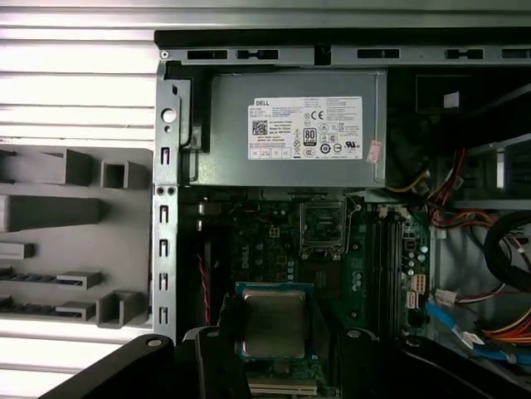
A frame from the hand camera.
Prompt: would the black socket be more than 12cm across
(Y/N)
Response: N

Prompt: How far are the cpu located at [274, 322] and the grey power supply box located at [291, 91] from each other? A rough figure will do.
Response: ~15cm

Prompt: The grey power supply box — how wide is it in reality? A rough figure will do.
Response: ~8cm

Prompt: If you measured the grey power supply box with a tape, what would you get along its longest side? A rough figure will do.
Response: ~12cm

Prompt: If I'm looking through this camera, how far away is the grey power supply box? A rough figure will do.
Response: ~22cm

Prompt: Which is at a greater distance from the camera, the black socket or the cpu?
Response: the black socket

